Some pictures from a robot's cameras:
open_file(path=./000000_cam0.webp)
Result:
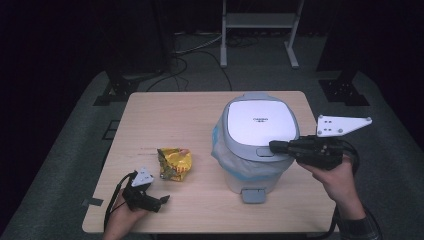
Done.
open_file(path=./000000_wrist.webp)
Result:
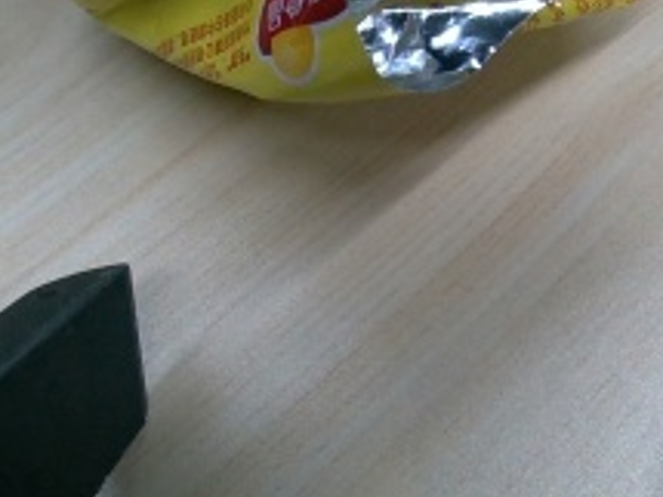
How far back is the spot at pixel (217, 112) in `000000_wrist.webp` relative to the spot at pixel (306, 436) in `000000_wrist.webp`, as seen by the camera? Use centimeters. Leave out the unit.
2.7
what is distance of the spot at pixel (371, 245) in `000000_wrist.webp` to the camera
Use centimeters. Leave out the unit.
10.9
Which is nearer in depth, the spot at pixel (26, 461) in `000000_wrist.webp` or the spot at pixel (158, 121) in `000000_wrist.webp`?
spot at pixel (26, 461) in `000000_wrist.webp`
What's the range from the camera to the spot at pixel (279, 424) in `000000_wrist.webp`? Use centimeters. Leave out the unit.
9.8
